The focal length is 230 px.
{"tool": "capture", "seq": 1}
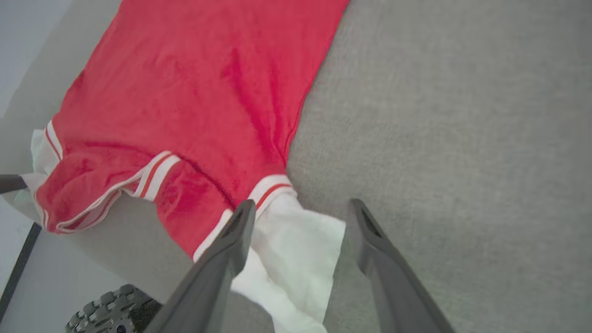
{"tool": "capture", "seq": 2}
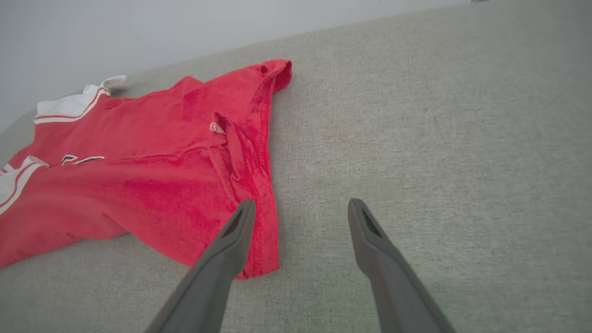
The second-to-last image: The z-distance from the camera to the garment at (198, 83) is twenty-four centimetres.
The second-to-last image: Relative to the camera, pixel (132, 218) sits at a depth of twenty-four centimetres.
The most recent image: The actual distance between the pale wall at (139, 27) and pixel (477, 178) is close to sixty-two centimetres.
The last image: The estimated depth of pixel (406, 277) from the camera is six centimetres.
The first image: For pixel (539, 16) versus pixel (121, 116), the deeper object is pixel (121, 116).
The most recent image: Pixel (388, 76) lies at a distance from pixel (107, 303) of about thirty-two centimetres.
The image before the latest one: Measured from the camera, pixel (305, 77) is twenty-one centimetres away.
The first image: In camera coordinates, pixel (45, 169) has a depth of twenty-eight centimetres.
